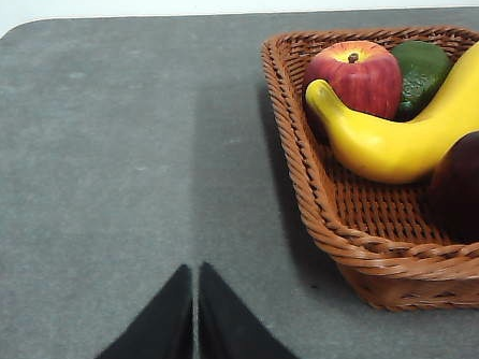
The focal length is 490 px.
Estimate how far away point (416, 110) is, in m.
0.36
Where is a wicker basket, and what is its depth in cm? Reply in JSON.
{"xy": [398, 261], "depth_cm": 20.6}
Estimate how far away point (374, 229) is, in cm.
29.2
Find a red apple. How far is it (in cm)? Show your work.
Pixel: (361, 69)
Edges: (309, 65), (401, 84)
Span in pixels = √((401 − 309)² + (84 − 65)²) = 94 px
Real span ≈ 6.5 cm
Distance = focal length × real span ÷ span in pixels = 490 × 6.5 ÷ 94 = 33.9 cm
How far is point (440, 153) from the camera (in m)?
0.30
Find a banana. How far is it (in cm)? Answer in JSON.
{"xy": [387, 152], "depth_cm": 29.7}
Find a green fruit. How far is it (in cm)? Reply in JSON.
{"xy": [425, 63], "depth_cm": 36.9}
